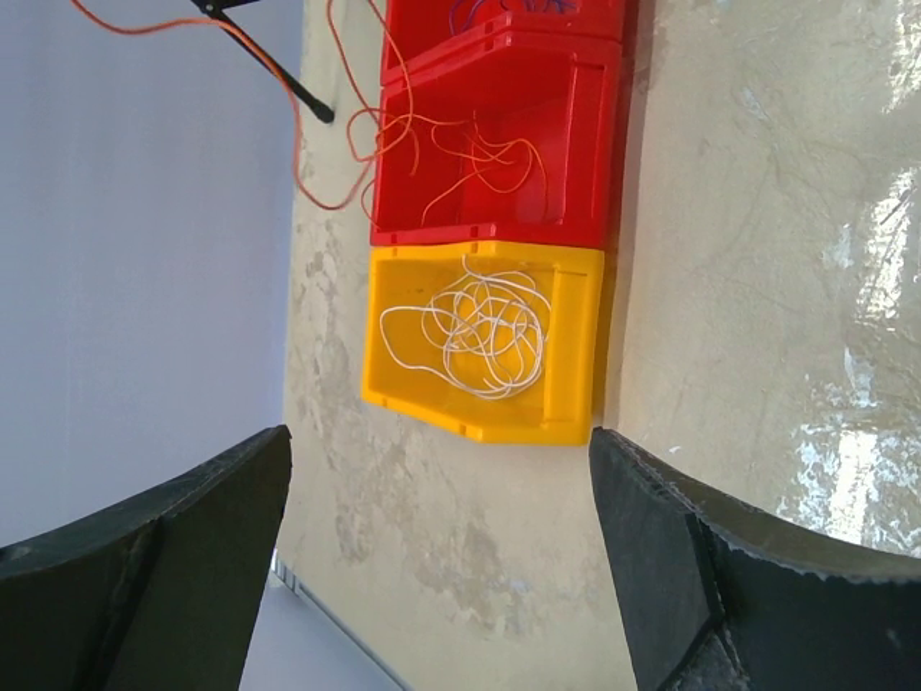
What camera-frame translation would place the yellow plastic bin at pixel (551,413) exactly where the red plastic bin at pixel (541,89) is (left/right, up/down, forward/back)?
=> 0 centimeters to the left, 21 centimeters up, 3 centimeters forward
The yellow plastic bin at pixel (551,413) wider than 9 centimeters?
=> Yep
